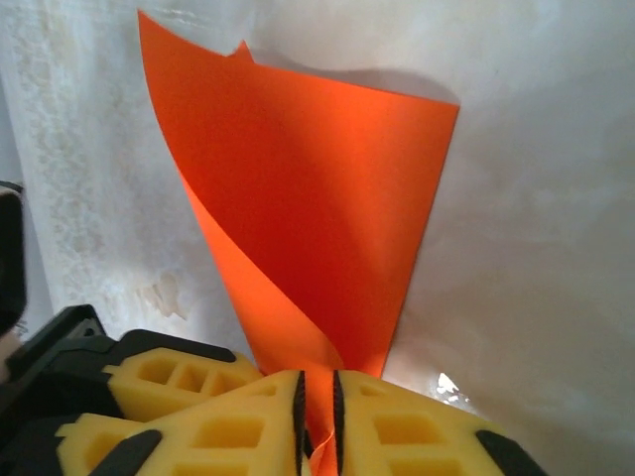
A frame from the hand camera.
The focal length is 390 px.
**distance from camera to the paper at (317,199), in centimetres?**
Roughly 10.8 centimetres from the viewpoint.

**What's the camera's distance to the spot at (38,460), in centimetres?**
It's 9.3 centimetres away.

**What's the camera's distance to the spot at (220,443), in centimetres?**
Its depth is about 7.1 centimetres.

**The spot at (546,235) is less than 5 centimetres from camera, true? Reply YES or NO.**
NO

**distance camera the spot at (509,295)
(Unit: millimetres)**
Estimated at 79 millimetres.

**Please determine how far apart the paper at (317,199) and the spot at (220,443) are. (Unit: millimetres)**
Around 64 millimetres, point to point.

